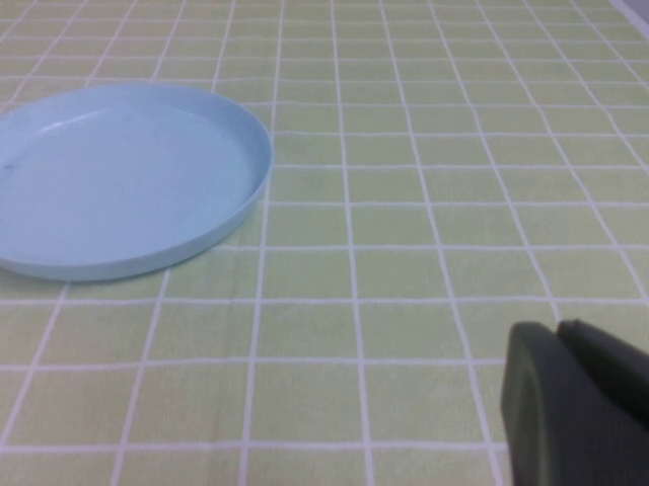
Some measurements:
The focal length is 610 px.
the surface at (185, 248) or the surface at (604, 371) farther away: The surface at (185, 248).
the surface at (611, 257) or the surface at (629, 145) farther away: The surface at (629, 145).
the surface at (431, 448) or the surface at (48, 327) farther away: The surface at (48, 327).
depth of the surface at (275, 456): 10.2 in.
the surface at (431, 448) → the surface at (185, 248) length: 6.5 in.
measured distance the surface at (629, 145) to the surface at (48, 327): 15.7 in.
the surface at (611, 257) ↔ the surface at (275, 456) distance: 8.8 in.
